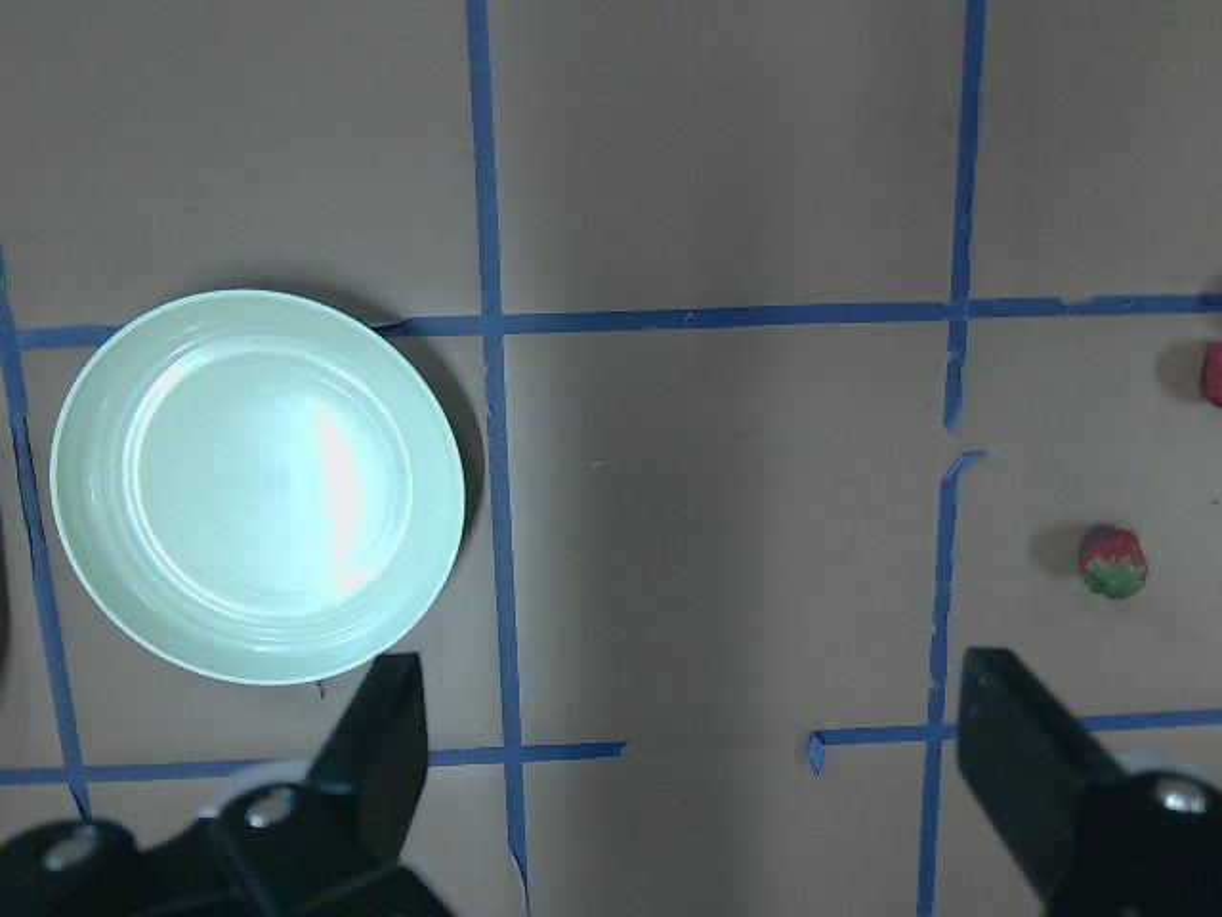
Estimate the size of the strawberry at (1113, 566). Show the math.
Physical size ≈ 3.8 cm
Opposite edges: (1113, 528), (1113, 598)
Apparent size = 598 − 528 = 70 px
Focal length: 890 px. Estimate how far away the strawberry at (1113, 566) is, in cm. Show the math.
Distance = focal length × physical size / apparent size = 890 × 3.8 / 70 = 48.3 cm
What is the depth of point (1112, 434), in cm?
47.7
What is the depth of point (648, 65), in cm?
42.6
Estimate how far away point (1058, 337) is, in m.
0.46
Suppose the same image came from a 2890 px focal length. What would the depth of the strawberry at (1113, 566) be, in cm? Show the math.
Distance = focal length × physical size / apparent size = 2890 × 3.8 / 70 = 156.9 cm
